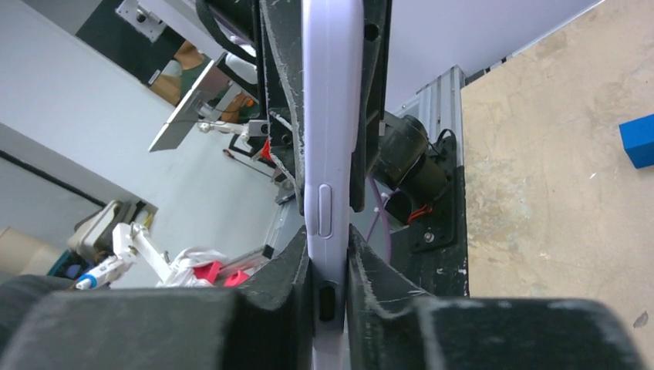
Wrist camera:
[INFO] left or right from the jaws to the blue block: Right
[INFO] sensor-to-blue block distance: 297 millimeters
